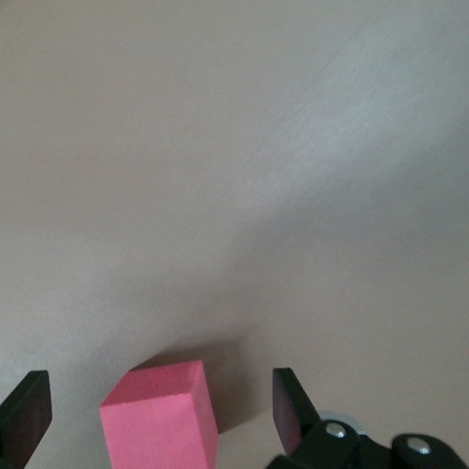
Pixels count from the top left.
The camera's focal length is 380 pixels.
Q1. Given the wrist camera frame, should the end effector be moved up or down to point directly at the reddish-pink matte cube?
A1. Down

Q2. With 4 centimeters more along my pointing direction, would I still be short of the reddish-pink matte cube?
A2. Yes

